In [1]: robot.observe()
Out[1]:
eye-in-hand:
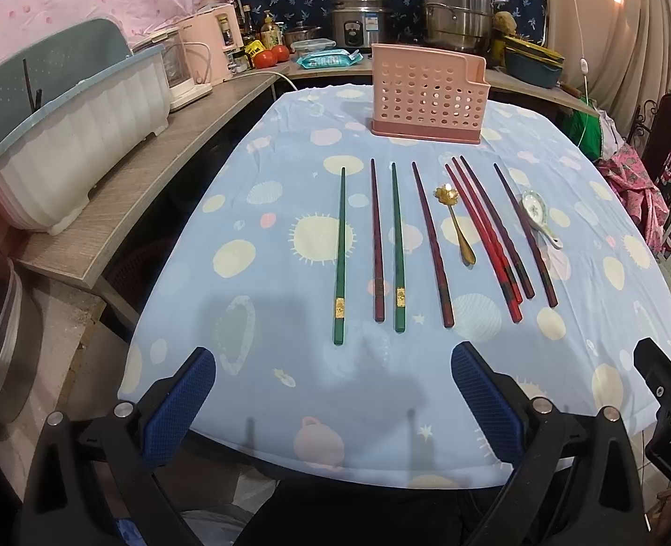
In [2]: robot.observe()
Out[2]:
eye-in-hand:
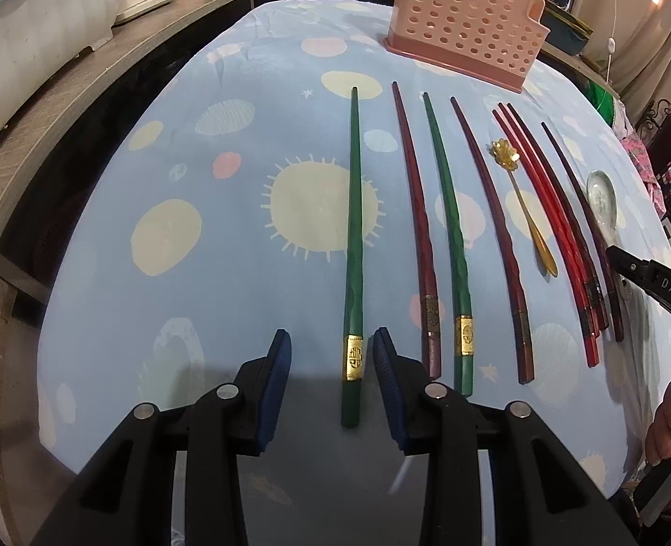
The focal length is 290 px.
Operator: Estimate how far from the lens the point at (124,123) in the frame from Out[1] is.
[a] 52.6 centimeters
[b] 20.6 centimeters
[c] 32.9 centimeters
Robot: c
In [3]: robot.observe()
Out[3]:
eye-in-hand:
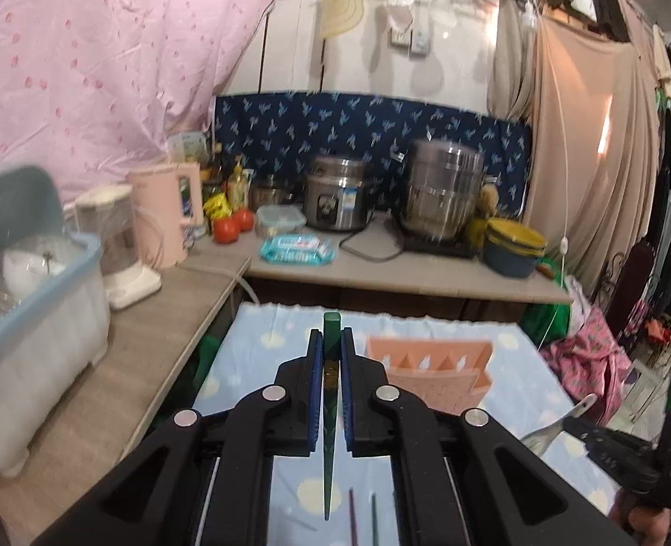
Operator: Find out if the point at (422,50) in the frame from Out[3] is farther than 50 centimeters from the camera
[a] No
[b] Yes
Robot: b
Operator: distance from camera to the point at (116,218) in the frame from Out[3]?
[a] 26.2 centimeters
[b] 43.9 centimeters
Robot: b
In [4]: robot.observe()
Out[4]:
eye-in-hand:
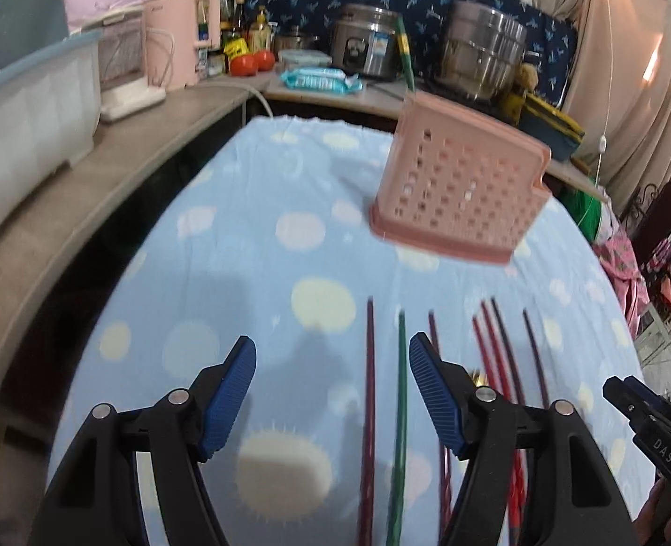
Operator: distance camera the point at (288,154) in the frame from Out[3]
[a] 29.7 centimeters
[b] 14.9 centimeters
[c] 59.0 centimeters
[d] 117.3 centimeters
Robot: d
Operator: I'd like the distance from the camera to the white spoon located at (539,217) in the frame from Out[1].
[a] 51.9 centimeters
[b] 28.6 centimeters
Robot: b
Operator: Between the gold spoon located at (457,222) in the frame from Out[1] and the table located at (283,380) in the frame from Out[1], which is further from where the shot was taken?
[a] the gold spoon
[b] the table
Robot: a
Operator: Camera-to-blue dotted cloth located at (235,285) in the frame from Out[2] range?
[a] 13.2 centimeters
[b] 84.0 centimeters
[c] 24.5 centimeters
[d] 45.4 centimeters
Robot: a
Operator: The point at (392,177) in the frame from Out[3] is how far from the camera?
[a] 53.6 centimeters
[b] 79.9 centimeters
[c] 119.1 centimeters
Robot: c
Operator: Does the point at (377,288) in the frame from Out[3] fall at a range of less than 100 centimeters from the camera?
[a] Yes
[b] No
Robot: a
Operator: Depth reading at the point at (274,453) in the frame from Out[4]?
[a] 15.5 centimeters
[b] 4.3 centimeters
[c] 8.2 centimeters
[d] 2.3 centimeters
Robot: a
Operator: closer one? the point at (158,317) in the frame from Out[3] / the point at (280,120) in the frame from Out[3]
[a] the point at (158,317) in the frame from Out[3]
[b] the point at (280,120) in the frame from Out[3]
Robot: a
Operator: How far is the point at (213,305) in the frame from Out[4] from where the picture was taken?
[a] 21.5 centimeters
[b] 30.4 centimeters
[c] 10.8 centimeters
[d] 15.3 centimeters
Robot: a
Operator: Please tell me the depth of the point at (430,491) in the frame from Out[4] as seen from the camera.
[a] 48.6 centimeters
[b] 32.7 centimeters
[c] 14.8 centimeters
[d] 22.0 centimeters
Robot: c
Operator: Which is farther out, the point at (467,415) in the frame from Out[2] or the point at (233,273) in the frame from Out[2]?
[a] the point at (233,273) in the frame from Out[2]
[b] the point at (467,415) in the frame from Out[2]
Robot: a
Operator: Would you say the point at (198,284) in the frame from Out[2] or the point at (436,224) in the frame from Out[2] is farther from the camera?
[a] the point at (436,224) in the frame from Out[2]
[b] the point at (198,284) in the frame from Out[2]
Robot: a
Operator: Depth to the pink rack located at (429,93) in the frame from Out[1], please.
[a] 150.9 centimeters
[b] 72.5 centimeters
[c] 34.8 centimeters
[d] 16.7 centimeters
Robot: c
